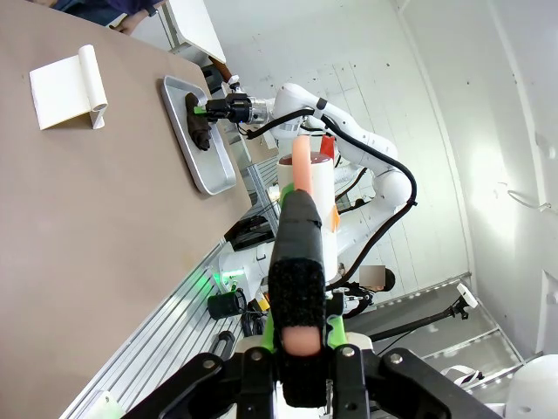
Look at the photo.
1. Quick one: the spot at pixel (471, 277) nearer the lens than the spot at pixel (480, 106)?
No
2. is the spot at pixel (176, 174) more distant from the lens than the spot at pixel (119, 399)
Yes
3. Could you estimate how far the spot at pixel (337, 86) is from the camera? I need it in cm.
354
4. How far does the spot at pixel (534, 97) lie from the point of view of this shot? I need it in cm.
150
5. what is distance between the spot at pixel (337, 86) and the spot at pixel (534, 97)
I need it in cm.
239
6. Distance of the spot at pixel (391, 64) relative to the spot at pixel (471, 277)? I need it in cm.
311
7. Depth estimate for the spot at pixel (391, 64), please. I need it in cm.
335
